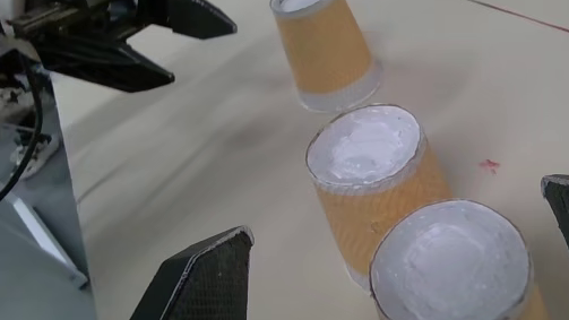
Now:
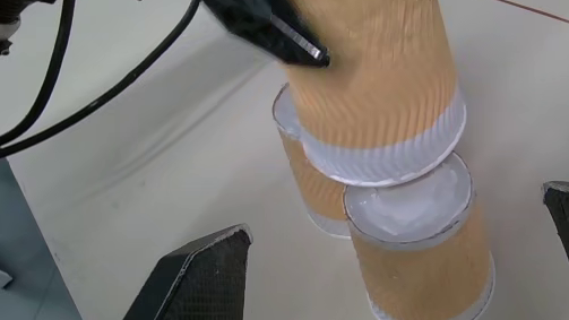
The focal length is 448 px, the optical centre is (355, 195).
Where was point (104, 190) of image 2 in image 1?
[144, 211]
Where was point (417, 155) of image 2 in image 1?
moved
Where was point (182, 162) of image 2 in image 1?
[225, 189]
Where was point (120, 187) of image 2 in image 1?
[160, 209]
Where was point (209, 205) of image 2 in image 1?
hidden
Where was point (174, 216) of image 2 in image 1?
hidden
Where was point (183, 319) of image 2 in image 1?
on the gripper
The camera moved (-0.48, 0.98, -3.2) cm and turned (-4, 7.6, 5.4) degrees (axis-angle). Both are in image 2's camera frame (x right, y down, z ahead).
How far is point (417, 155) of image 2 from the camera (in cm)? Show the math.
Match in image 1: it moved, so can't triangulate
Depth: about 15.1 cm
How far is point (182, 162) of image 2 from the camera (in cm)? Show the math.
Match in image 1: (225, 189)
Lens distortion: small
With the camera's turn undone = (225, 189) rotated by (4, -7.6, -5.4) degrees = (156, 172)
Disparity in x = 156 - 182 = -26 px
Pixels from centre = 156 - 355 = -199 px
Depth = (focal length * move right - pixels from centre * move ahead) / disparity = (448 * (-0.48) - (-199) * (-3.2)) / (-26) = (-215.04 - 636.8) / (-26) = -851.84 / (-26) = 32.8 cm
